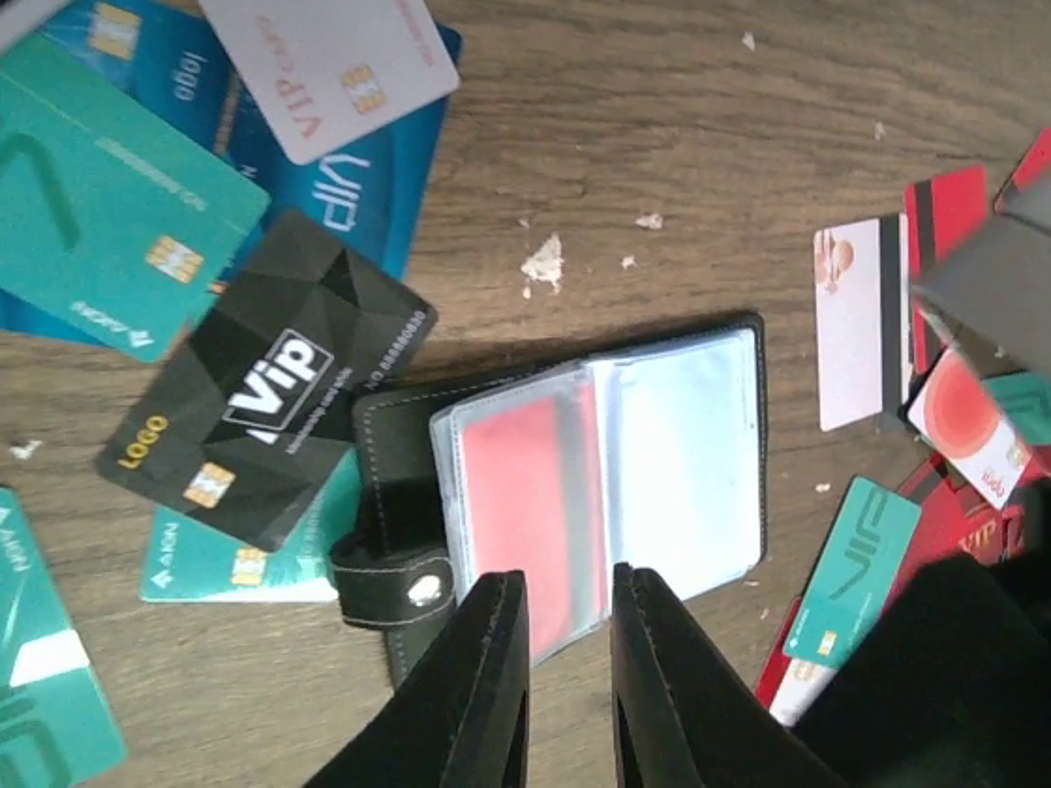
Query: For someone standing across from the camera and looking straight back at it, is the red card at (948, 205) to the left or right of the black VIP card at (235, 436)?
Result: left
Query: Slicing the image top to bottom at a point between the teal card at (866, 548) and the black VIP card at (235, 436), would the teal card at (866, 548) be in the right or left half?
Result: right
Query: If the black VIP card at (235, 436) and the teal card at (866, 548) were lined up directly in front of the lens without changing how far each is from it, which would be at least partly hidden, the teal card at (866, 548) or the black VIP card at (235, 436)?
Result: the teal card
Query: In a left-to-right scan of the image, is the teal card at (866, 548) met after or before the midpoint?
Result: after
